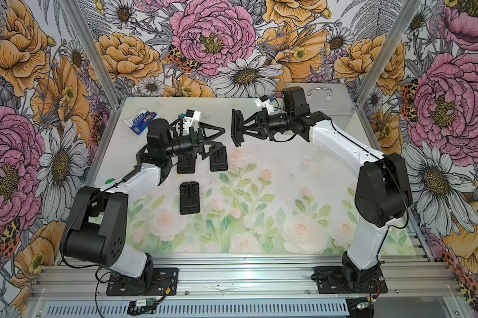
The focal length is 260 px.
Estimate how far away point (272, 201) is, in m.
0.924
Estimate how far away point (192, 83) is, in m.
1.207
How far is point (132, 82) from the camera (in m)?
1.198
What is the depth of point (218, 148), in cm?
82.4
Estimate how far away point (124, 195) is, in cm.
48.6
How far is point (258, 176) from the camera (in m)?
0.985
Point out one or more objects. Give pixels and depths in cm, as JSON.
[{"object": "blue white packet", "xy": [140, 124], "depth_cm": 112.3}]
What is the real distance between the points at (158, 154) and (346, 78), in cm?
93.6
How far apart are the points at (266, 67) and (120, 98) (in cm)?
73.3
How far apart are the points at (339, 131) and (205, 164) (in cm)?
56.0
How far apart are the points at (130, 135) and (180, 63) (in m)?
0.380
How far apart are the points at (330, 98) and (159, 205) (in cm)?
77.8
